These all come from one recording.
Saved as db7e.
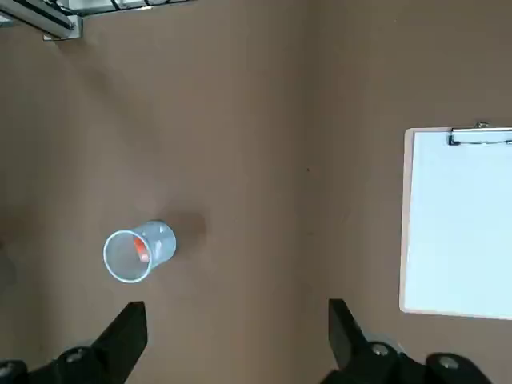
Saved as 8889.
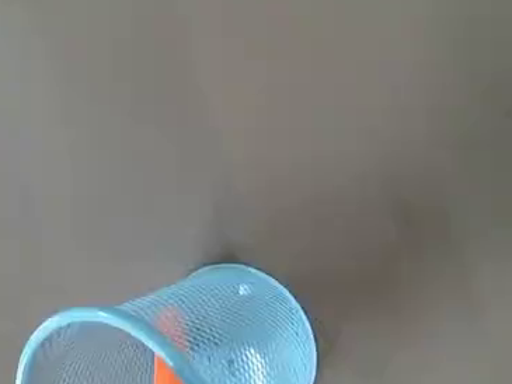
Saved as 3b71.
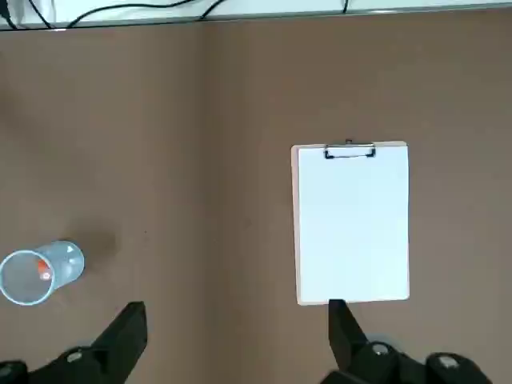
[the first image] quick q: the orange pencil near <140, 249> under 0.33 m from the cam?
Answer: no
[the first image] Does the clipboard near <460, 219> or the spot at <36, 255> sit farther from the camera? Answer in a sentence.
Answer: I think the spot at <36, 255>.
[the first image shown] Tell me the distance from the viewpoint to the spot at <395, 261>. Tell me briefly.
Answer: Approximately 0.523 m.
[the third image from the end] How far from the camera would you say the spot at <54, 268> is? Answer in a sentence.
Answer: Its depth is about 0.656 m.
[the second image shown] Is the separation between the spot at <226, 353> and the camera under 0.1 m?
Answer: no
